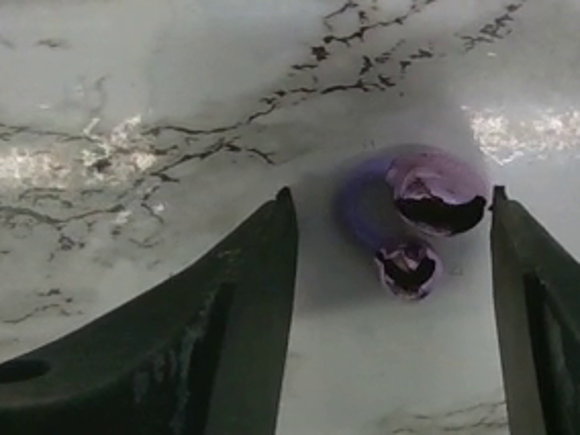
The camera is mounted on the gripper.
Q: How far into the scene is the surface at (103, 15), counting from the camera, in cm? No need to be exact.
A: ~14 cm
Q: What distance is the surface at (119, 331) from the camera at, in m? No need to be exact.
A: ~0.09 m
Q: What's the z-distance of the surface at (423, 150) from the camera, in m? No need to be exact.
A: ~0.15 m
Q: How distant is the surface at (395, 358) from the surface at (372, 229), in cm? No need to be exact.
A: ~3 cm
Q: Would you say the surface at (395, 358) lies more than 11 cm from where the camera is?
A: Yes
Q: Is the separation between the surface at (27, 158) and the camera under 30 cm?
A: Yes
